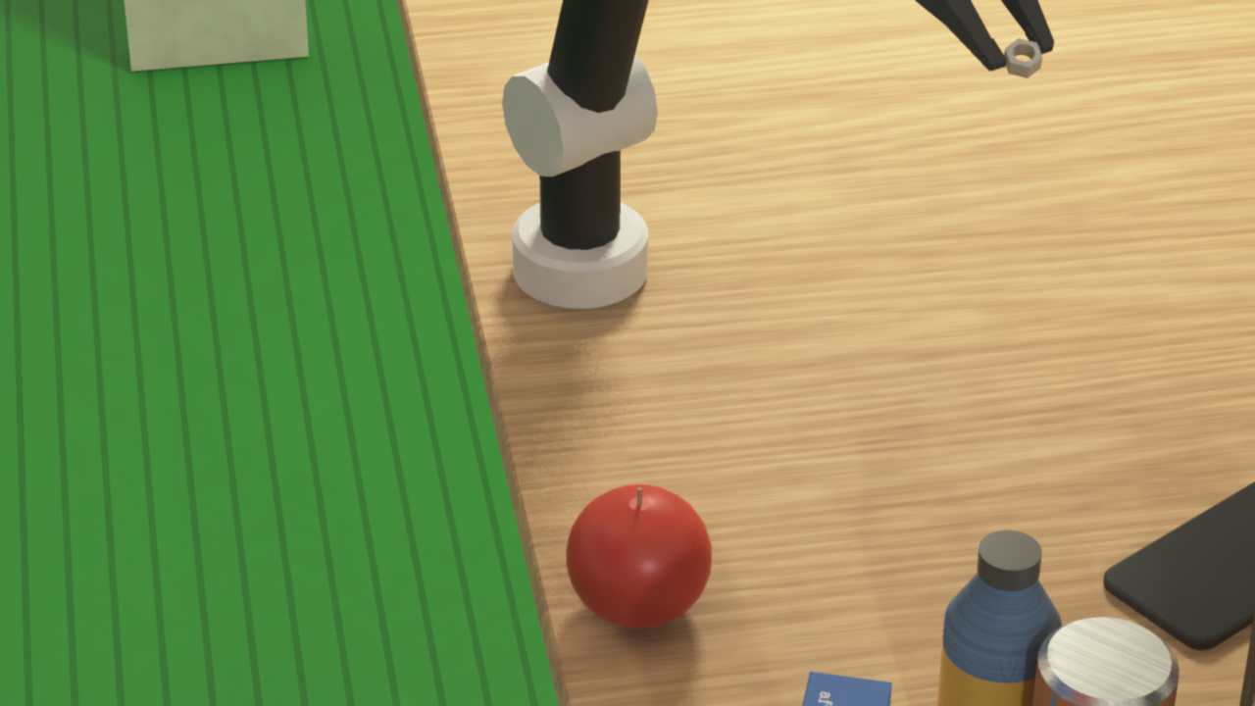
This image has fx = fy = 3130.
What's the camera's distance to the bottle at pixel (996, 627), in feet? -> 4.9 feet
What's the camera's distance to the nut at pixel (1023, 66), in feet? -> 4.9 feet
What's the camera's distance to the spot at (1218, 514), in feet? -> 5.7 feet
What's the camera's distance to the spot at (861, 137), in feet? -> 6.8 feet
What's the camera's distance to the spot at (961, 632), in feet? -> 4.9 feet
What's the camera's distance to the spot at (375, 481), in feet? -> 9.6 feet
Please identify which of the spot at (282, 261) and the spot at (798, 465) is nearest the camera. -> the spot at (798, 465)
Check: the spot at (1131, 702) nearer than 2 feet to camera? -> no
